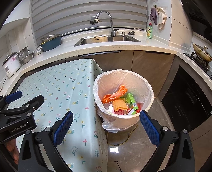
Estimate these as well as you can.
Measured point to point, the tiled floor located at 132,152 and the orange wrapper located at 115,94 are twenty-nine inches apart.
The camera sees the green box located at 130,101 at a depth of fifteen inches.
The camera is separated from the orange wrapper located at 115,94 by fifteen inches.
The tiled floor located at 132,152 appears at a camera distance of twenty-five inches.
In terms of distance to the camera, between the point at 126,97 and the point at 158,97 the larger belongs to the point at 158,97.
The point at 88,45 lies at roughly twenty inches from the camera.
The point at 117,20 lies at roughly thirty-two inches from the camera.
